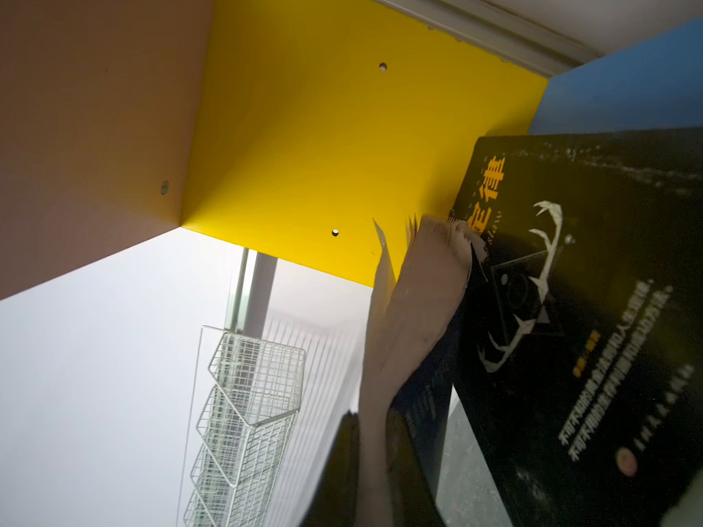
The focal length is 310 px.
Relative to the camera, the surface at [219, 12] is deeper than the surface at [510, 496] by nine centimetres.
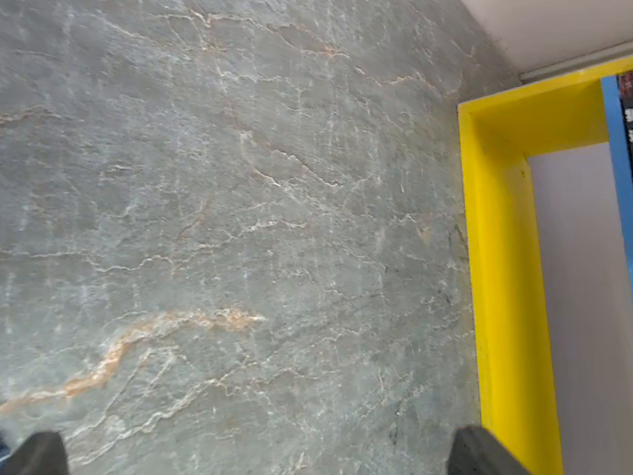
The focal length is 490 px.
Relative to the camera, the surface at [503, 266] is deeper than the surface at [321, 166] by twenty-three centimetres.
